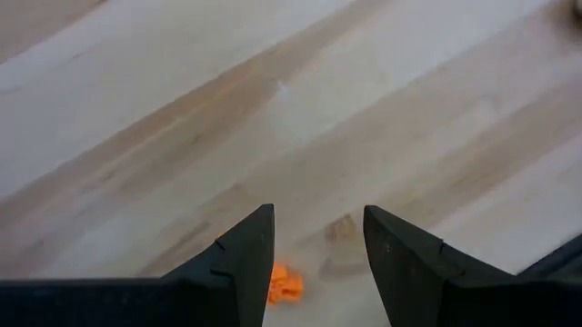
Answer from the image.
Point (491,74) appears at a camera distance of 6 inches.
Point (195,172) appears at a camera distance of 5 inches.
Point (149,154) appears at a camera distance of 5 inches.
